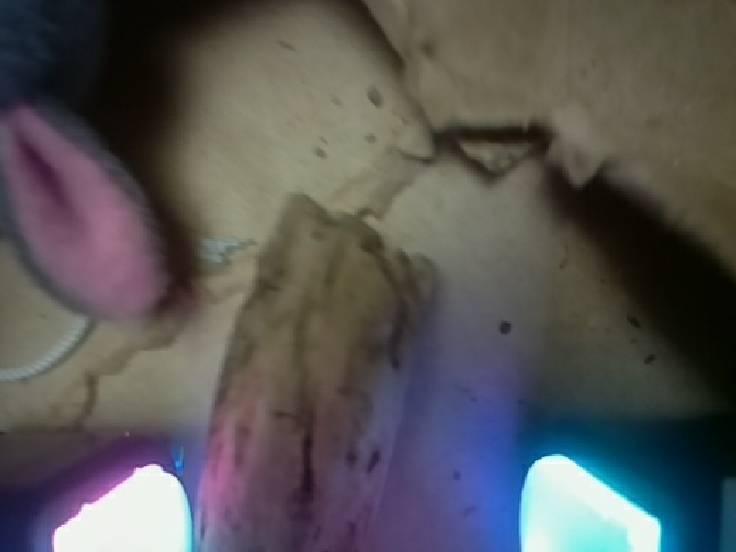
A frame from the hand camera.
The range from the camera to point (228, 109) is 6.4 cm.
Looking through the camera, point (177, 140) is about 6.4 cm away.
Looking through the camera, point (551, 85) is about 6.6 cm away.
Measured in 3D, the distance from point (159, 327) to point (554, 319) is 5.4 cm.
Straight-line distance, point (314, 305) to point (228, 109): 3.1 cm.
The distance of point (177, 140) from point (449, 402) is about 5.2 cm.
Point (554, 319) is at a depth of 6.4 cm.
